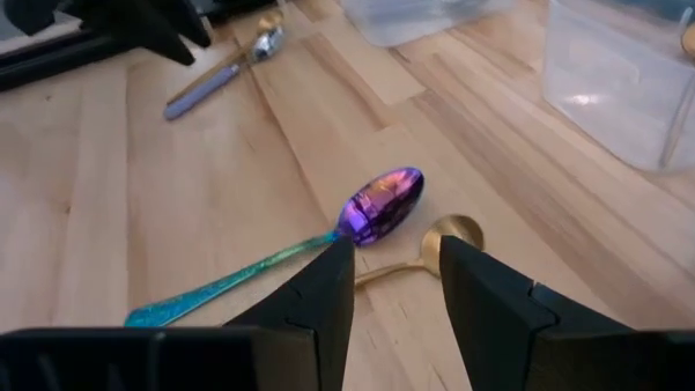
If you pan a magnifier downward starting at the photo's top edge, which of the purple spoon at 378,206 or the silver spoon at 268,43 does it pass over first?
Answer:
the silver spoon
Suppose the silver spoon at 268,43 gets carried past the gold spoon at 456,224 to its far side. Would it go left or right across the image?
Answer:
right
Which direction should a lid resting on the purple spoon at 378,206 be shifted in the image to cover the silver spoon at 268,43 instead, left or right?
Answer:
left
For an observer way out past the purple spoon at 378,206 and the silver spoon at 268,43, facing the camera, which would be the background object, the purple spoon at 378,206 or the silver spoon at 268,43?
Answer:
the purple spoon
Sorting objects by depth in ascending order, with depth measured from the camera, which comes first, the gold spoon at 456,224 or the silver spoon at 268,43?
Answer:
the gold spoon
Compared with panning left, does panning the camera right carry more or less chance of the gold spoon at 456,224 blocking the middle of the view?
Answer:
more
